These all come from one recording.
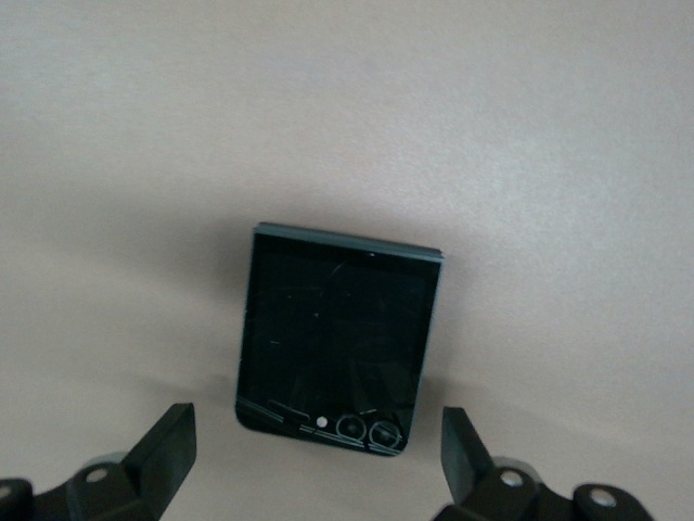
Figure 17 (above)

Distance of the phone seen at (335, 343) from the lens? About 16.2 cm.
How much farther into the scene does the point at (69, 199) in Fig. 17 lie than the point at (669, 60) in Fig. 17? About 2.6 cm.
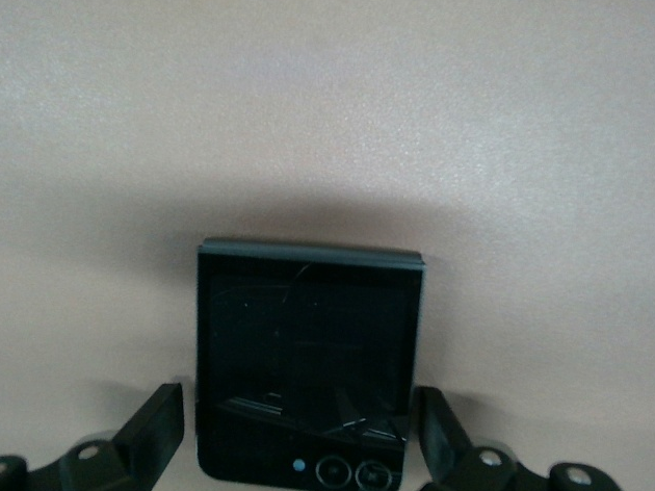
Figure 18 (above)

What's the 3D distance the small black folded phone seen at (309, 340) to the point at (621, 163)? About 11.5 cm.
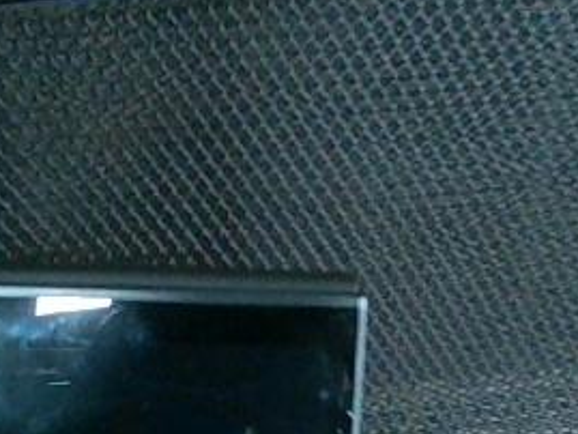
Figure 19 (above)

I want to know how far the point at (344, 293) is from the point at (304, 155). About 15.8 cm.
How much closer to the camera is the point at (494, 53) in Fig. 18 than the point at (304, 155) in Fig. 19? 16.1 cm.
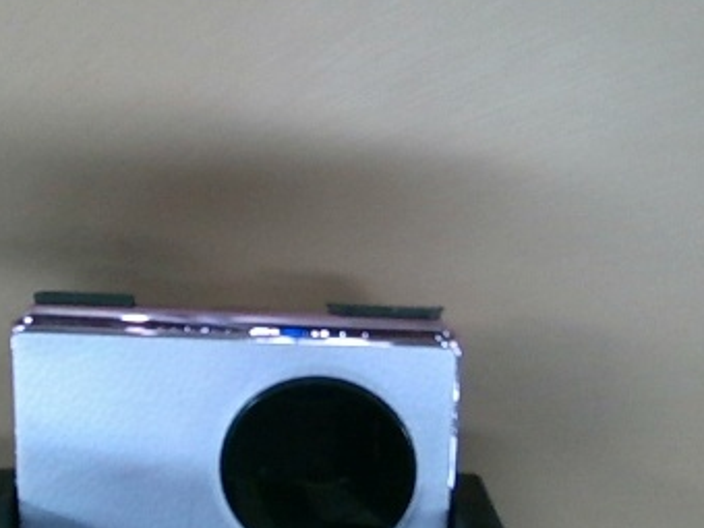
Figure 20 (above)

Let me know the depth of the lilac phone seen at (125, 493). About 13.9 cm.
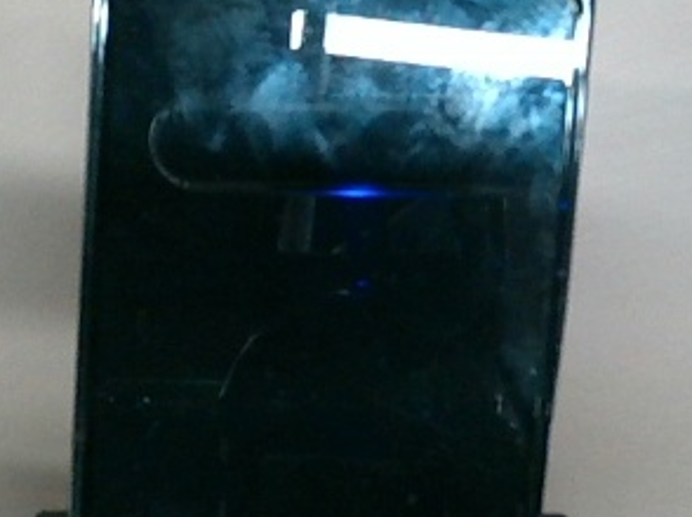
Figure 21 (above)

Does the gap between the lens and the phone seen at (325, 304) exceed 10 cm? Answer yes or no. Yes.
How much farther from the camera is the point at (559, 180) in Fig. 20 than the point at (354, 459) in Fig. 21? 4.8 cm.
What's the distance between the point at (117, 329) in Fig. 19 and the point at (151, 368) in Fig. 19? About 0.8 cm.
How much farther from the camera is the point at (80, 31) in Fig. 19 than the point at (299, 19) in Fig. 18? 12.7 cm.
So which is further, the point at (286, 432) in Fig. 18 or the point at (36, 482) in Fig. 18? The point at (286, 432) in Fig. 18.
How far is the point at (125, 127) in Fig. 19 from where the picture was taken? About 27.3 cm.
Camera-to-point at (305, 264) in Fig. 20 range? About 18.4 cm.
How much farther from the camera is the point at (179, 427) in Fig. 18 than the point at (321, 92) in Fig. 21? 2.1 cm.
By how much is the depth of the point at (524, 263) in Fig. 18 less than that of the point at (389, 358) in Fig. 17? 2.7 cm.
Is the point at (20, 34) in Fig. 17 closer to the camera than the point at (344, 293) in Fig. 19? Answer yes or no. No.
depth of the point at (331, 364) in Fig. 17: About 16.3 cm.
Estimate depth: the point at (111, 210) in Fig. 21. About 13.1 cm.
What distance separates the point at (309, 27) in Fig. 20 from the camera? About 17.6 cm.
